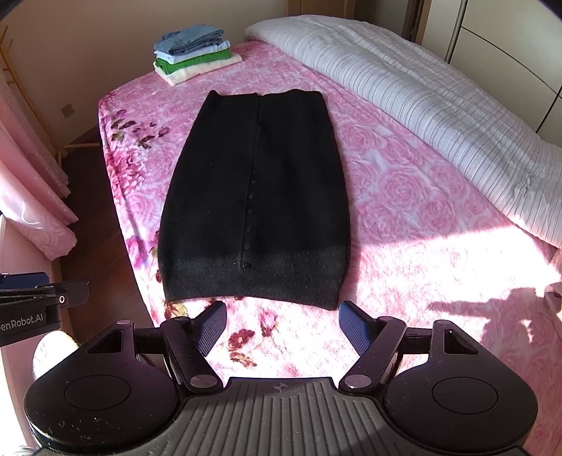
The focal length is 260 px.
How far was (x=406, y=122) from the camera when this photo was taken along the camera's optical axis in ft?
2.15

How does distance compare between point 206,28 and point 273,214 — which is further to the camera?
point 206,28

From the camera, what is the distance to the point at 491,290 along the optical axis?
1.463 feet

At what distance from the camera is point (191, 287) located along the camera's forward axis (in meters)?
0.44

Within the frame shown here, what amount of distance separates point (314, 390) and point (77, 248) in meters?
1.46

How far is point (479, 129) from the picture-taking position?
55.5 centimetres

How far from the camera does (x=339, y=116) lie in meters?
0.70

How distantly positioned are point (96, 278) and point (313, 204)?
1.06 meters

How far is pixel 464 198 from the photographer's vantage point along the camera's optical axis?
1.821 ft

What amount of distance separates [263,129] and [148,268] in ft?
1.49

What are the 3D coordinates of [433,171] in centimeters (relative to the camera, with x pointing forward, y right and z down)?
(59.5, 40.4, -19.7)

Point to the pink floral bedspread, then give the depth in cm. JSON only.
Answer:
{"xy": [404, 196], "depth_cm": 56.2}

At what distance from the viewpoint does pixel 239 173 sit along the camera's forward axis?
1.854 ft

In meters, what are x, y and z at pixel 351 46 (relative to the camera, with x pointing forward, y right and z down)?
(0.761, 0.268, -0.759)

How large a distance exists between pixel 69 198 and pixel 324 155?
1.51m

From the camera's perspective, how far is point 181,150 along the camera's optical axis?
0.63 metres

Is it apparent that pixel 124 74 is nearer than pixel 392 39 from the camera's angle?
No

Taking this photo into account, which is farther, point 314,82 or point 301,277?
point 314,82
